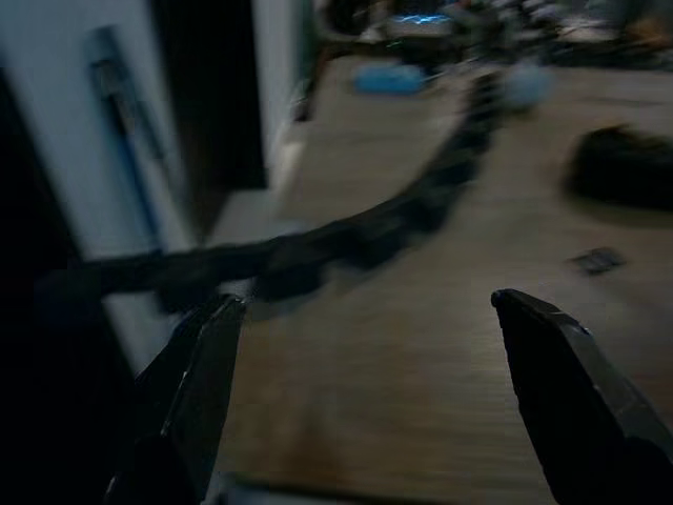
How far apart, point to point, are the spot at (465, 79) and the spot at (320, 164)? Report lengths in inches. Answer in a sentence. The direct distance between the spot at (465, 79) and the spot at (320, 164) works out to 12.7 inches.
Give the range difference of the spot at (283, 356) relative to the spot at (579, 377). Report lengths in inches. Answer in a sentence. Depth-wise, the spot at (283, 356) exceeds the spot at (579, 377) by 4.9 inches.
Which of the spot at (175, 349) or the spot at (465, 79) is the shorter distance from the camera? Answer in a sentence. Of the spot at (465, 79) and the spot at (175, 349), the one nearer the lens is the spot at (175, 349).
Tell me if the spot at (338, 296) is beyond 20 inches from the camera. (yes/no) no
in the picture how much farther away the spot at (320, 164) is than the spot at (563, 281)
Report lengths in inches. Answer in a sentence. In this image, the spot at (320, 164) is behind the spot at (563, 281) by roughly 5.0 inches.
Please compute the straight-line distance between the spot at (283, 356) and the spot at (175, 349). Report lengths in inches. Answer in a sentence. Between the spot at (283, 356) and the spot at (175, 349), the distance is 4.9 inches.
What distance is there between the spot at (338, 296) and the spot at (579, 377)? Report lengths in inches. Answer in a sentence. Between the spot at (338, 296) and the spot at (579, 377), the distance is 6.3 inches.
